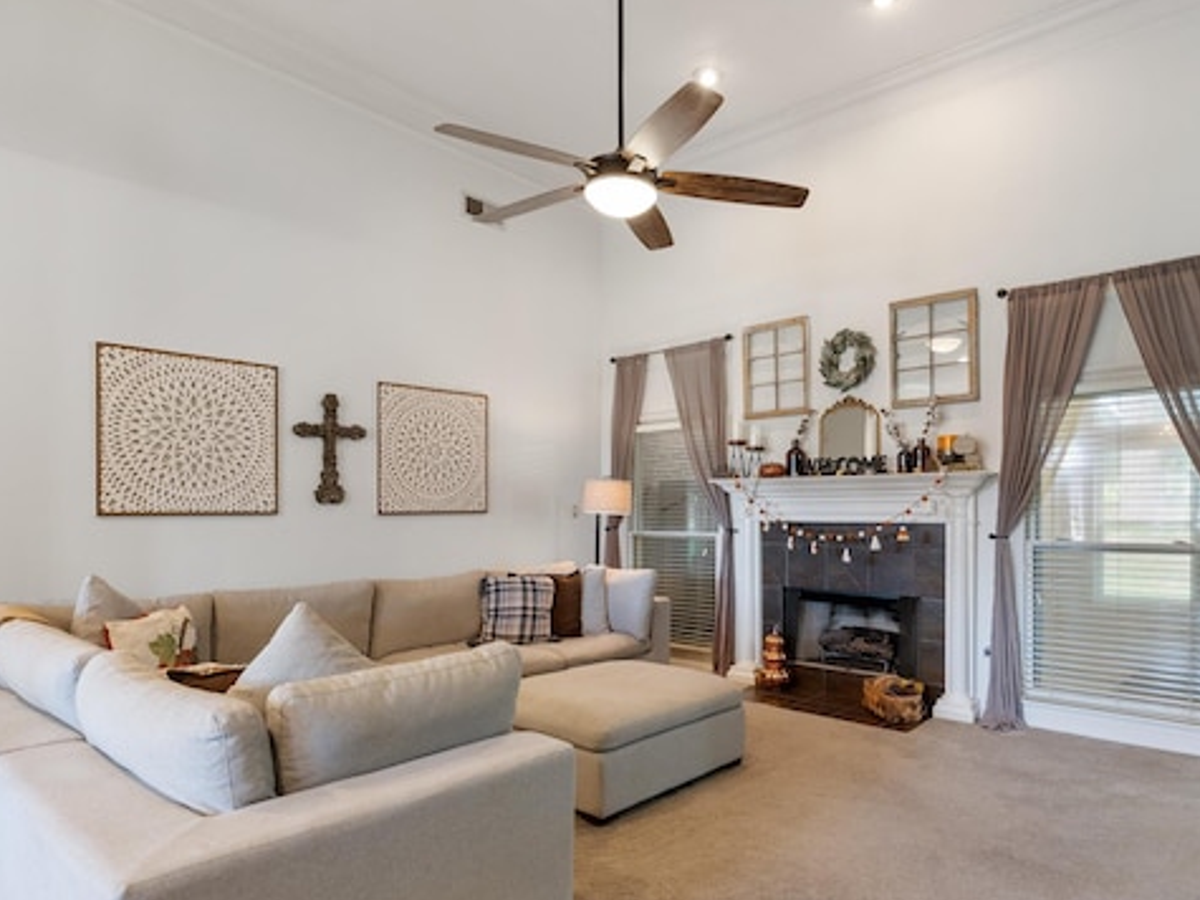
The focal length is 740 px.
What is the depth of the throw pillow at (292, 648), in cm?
188.1
